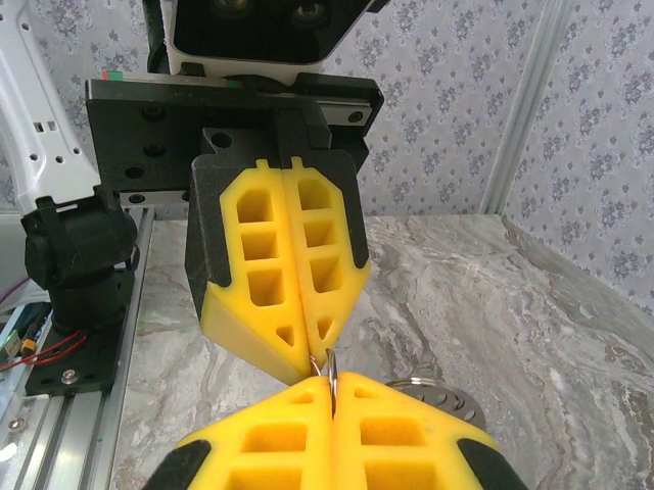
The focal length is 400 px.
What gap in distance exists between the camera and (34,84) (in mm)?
347

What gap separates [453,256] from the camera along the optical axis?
2.231ft

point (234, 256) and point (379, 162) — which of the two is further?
point (379, 162)

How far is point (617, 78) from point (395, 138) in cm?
37.9

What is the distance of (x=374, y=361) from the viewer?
1.441 ft

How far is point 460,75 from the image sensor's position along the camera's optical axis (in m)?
0.76

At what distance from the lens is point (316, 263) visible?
12.0 centimetres

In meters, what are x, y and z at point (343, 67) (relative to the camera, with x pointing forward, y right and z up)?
(0.693, 0.027, 0.310)

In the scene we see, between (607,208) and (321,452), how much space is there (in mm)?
792

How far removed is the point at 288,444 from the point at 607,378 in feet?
1.71

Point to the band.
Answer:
[450, 396]

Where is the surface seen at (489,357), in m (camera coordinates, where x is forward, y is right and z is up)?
(0.466, 0.190, -0.132)

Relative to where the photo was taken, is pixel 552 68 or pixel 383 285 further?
pixel 552 68

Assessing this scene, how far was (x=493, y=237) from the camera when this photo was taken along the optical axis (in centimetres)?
76.9

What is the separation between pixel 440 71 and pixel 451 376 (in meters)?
0.57

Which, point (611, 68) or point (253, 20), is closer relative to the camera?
point (253, 20)

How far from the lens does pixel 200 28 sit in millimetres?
105

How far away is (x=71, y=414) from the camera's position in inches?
13.52
